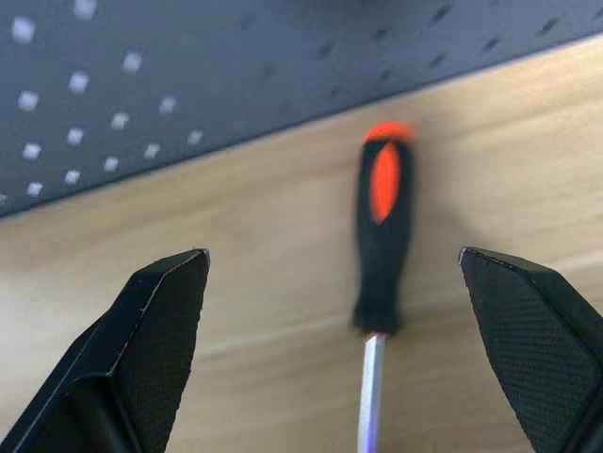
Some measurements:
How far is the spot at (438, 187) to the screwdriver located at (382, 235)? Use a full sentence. Between the spot at (438, 187) and the screwdriver located at (382, 235), the distance is 32mm.
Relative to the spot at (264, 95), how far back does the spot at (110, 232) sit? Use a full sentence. The front-to-back separation from the spot at (264, 95) back to the spot at (110, 232) is 26mm.
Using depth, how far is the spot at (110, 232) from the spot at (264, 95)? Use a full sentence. Going straight from the spot at (110, 232) to the spot at (264, 95) covers 104mm.
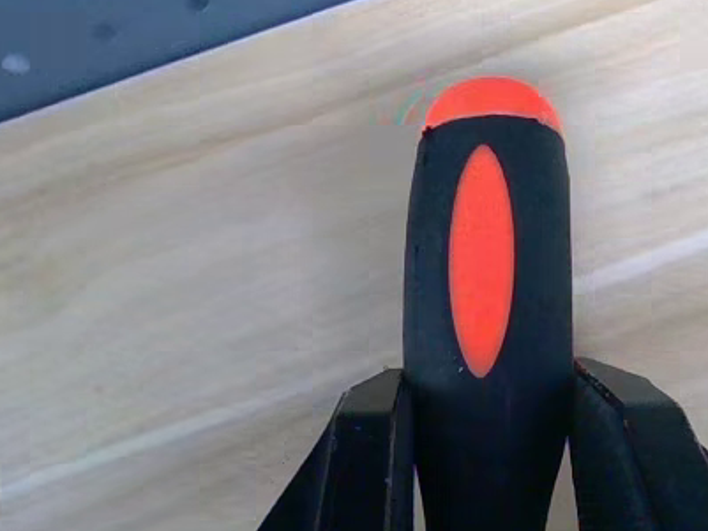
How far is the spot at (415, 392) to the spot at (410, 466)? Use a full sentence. Between the spot at (415, 392) and the spot at (410, 466), the distance is 13mm.
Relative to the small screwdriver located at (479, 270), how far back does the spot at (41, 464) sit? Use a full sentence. The front-to-back separation from the small screwdriver located at (479, 270) back to the spot at (41, 464) is 50mm.
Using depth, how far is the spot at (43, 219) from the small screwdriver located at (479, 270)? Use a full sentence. Going straight from the spot at (43, 219) to the small screwdriver located at (479, 270) covers 111mm.
